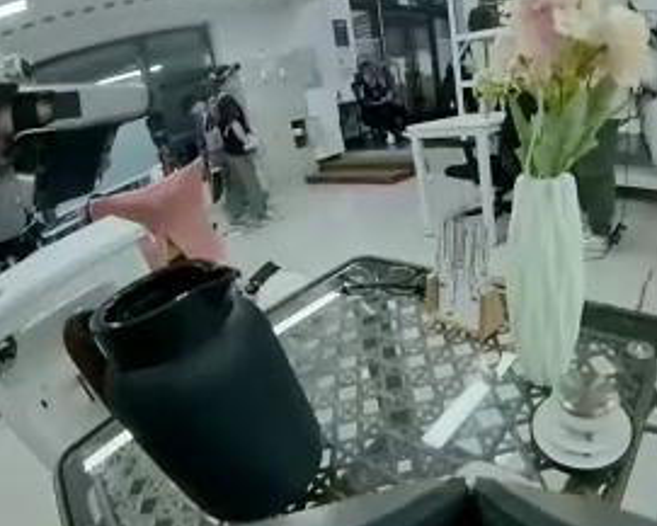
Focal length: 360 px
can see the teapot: Yes.
